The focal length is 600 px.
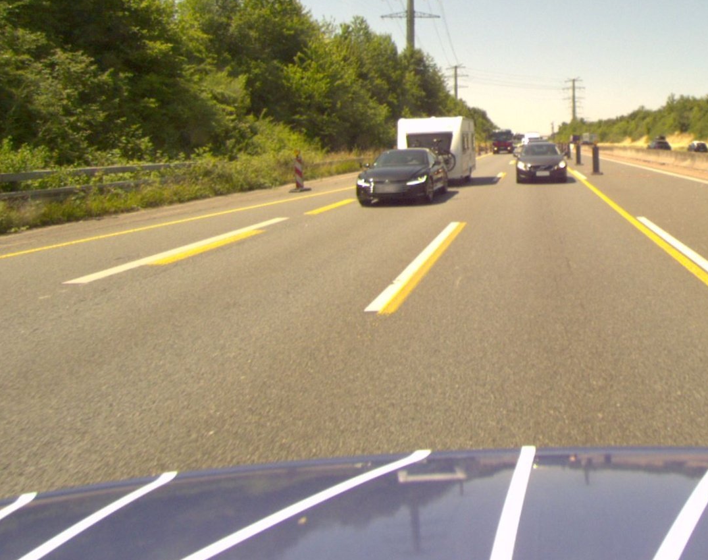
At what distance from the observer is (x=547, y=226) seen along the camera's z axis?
10778mm

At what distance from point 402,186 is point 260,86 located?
88.7ft

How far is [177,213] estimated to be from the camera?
1783 centimetres

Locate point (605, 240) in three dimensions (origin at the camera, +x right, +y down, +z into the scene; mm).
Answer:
(3932, -504, 8935)

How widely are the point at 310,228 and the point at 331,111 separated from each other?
1286 inches

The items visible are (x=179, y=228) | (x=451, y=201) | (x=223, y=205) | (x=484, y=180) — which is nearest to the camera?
(x=179, y=228)

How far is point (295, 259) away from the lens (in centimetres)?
955

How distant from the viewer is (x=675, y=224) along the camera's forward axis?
9.86 m

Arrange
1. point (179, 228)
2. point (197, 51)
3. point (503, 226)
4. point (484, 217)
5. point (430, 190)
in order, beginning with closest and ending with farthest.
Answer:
point (503, 226)
point (484, 217)
point (179, 228)
point (430, 190)
point (197, 51)

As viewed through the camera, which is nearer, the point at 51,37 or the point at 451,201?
the point at 451,201

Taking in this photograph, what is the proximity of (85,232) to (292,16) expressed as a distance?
3509 centimetres

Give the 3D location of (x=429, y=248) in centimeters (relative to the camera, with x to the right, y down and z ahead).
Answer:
(120, -46, 952)

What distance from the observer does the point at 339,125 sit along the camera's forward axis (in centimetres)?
4374

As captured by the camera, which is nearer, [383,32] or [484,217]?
[484,217]

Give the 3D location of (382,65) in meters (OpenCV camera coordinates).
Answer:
(3.22, -25.01, 69.82)

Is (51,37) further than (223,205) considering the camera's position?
Yes

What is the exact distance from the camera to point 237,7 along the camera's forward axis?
41113 millimetres

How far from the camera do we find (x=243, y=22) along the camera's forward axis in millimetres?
39734

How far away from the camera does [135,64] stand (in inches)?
1080

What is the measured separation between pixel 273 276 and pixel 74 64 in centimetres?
1855

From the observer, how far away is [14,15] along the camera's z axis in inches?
927

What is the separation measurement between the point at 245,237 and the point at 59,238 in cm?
409

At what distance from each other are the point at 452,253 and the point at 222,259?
3505 mm
